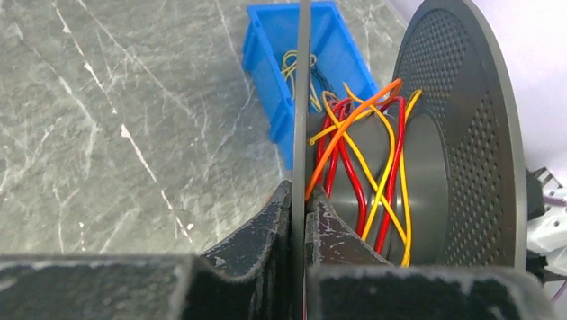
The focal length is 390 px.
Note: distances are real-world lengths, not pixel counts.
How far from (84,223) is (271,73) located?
1.020 feet

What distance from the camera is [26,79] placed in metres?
0.564

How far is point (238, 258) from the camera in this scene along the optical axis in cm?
7.9

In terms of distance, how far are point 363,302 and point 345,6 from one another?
2.763 ft

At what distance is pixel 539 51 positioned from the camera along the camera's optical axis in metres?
0.661

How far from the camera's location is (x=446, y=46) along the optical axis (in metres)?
0.173

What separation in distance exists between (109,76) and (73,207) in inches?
7.92

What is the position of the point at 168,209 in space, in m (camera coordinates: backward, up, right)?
(-0.542, -0.066, -0.152)

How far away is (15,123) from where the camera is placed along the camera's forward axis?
53.7 centimetres

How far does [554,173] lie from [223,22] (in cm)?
71.5

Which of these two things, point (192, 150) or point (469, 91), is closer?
point (469, 91)

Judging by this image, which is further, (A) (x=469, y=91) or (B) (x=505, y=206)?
(A) (x=469, y=91)

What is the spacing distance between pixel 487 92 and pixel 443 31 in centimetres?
5.3

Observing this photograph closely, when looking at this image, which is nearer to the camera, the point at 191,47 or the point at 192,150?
the point at 192,150

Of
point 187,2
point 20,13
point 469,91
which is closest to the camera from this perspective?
point 469,91

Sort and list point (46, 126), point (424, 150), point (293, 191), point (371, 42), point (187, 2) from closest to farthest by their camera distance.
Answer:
point (293, 191) < point (424, 150) < point (46, 126) < point (187, 2) < point (371, 42)

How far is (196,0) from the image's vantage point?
69.8 cm

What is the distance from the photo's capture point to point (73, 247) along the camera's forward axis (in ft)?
1.630

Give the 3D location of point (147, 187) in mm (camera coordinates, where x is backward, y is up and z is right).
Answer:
(-547, -36, -183)

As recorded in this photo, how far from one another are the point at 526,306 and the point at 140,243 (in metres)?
0.534

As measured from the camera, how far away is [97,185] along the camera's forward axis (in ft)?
1.744

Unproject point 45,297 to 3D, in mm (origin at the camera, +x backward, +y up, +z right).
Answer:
(-35, -11, -20)

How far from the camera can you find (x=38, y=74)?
0.571 meters
